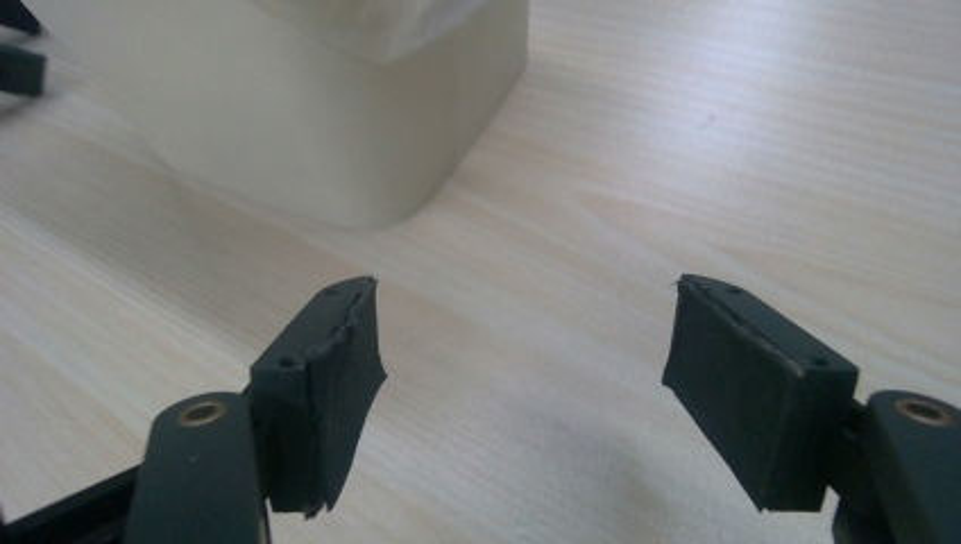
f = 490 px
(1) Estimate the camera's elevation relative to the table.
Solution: 14.0 cm
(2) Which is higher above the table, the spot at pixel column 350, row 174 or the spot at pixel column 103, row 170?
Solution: the spot at pixel column 350, row 174
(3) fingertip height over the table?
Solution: 4.4 cm
